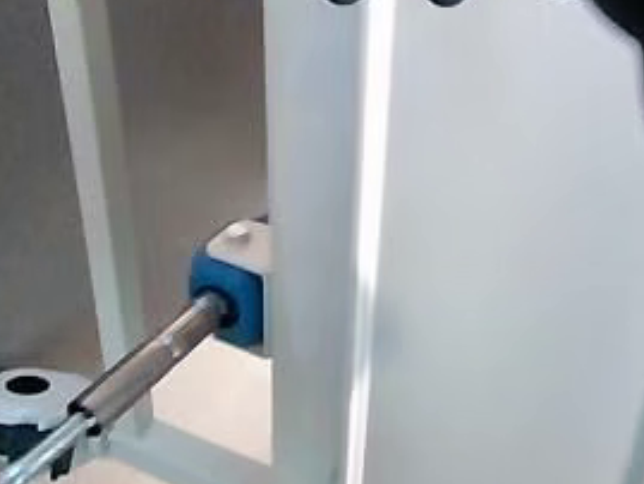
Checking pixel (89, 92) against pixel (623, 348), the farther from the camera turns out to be pixel (89, 92).
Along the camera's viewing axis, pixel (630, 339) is 9.3 in out.
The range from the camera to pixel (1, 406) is 25.2 in.
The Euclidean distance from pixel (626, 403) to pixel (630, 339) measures 1.0 in.
